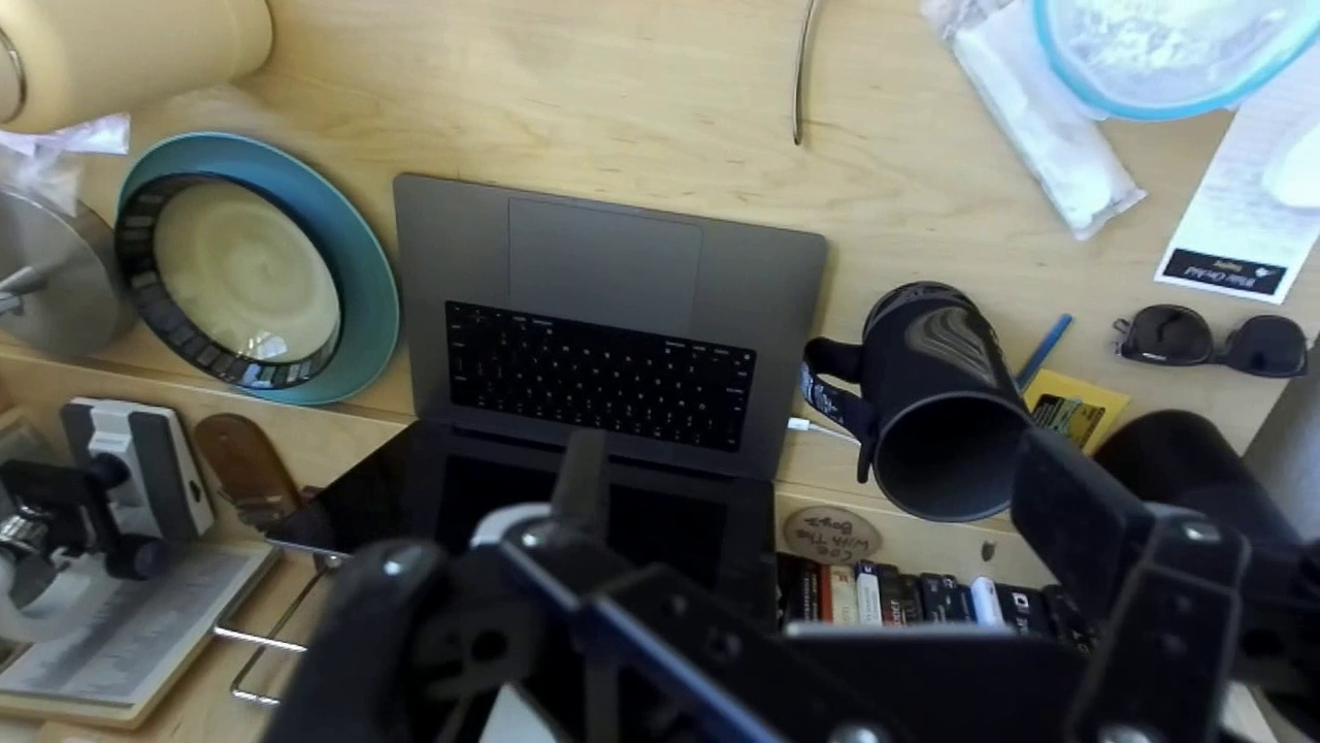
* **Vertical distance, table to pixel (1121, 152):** 0 cm
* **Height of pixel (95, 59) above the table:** 17 cm
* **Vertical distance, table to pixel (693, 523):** 6 cm
